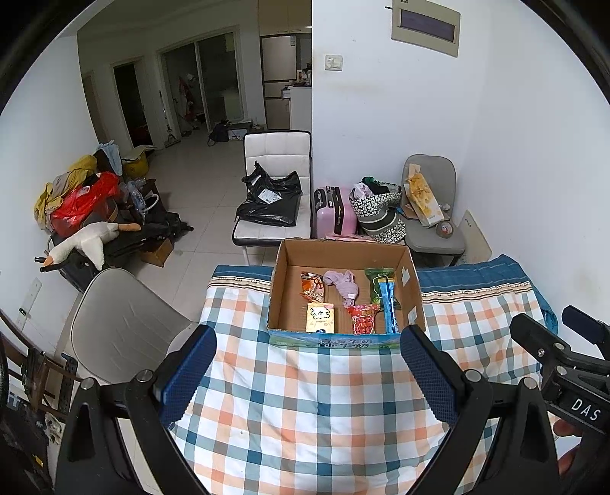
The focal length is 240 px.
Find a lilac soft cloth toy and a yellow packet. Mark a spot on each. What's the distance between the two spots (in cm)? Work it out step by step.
Lilac soft cloth toy: at (343, 284), depth ≈ 59.3 cm
Yellow packet: at (321, 318), depth ≈ 51.5 cm
Difference across the image ≈ 9.2 cm
Depth difference = 59.3 - 51.5 = 7.8 cm
Distance = √(difference across the image² + depth difference²) = √(9.2² + 7.8²) = 12.1 cm
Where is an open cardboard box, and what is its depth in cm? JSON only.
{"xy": [413, 282], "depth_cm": 53.2}
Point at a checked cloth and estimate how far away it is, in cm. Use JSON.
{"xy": [305, 400], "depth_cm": 42.7}
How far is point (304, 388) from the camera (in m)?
0.45
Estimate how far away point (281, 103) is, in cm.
312.9
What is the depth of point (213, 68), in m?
2.84
